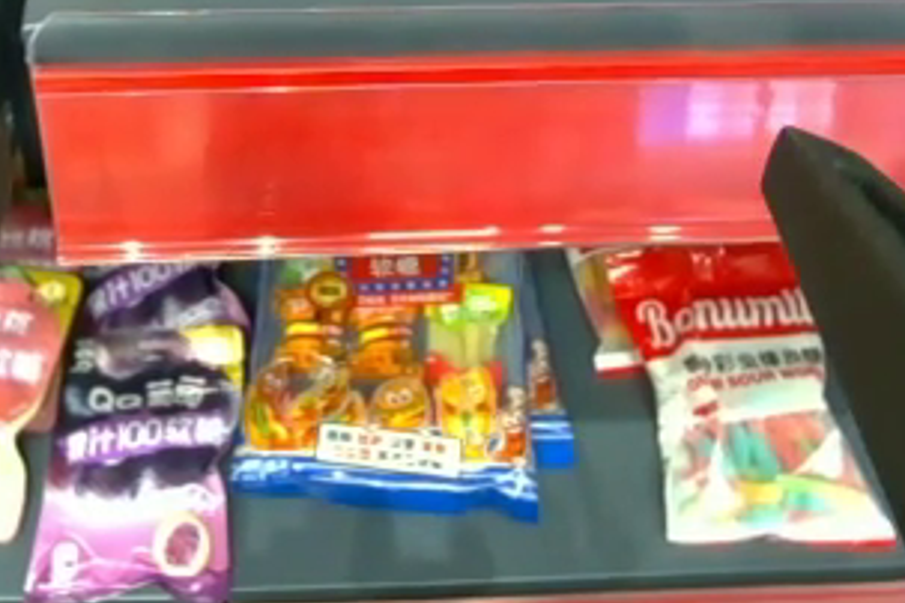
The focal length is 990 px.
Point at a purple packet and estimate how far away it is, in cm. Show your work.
Pixel: (132, 520)
Edge pixels: (128, 588), (140, 331)
Size in the image = sqrt((140 - 128)^2 + (588 - 331)^2) = 257 px
Actual size: about 13.2 cm
Depth = focal length * actual size / size in the image = 990 * 13.2 / 257 = 50.8 cm
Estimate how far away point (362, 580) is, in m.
0.467
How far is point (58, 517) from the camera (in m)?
0.487
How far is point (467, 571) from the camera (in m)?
0.470
